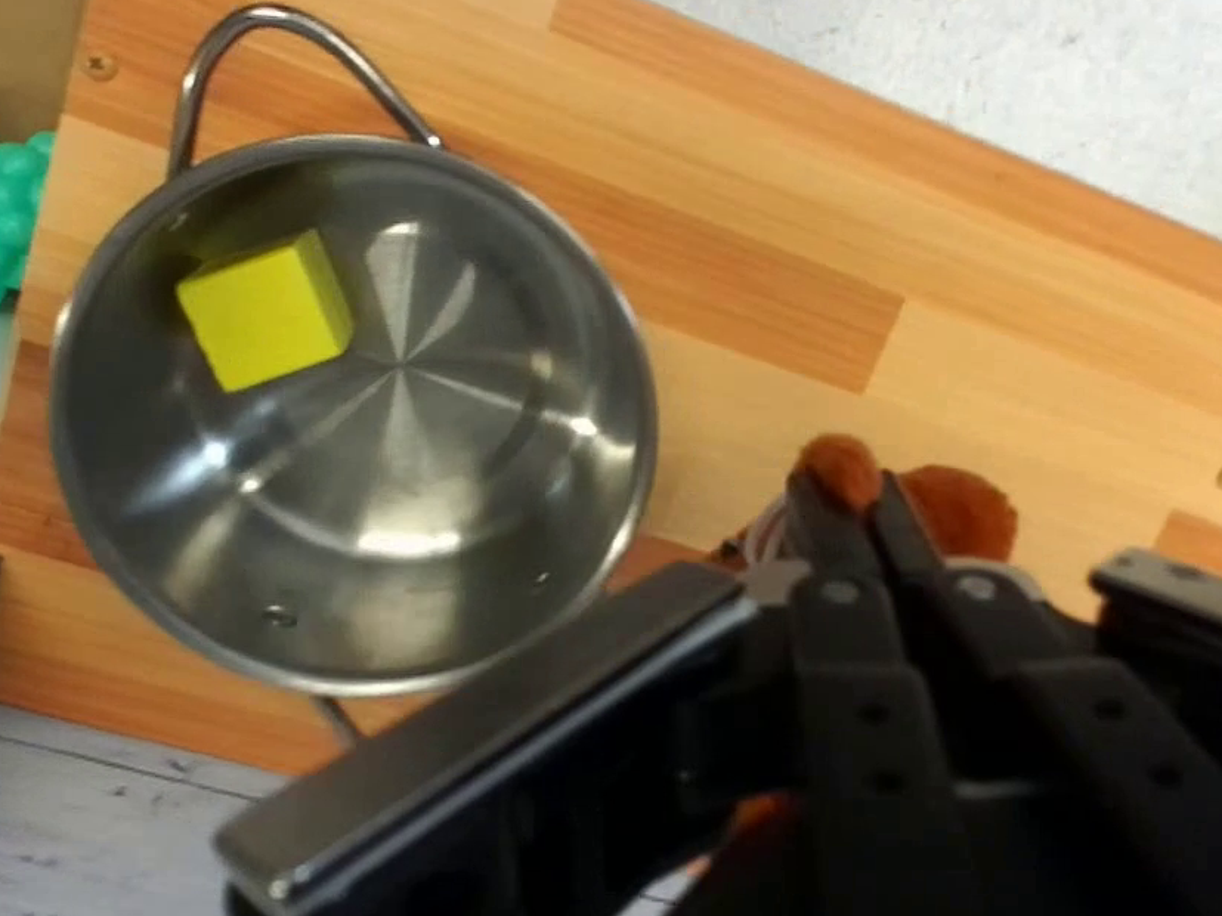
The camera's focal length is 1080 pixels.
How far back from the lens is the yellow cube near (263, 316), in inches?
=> about 10.4 in
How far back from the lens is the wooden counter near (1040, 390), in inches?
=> about 12.5 in
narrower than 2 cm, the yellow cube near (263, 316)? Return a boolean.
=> false
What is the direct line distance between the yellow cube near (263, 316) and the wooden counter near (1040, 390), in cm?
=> about 21.5 cm
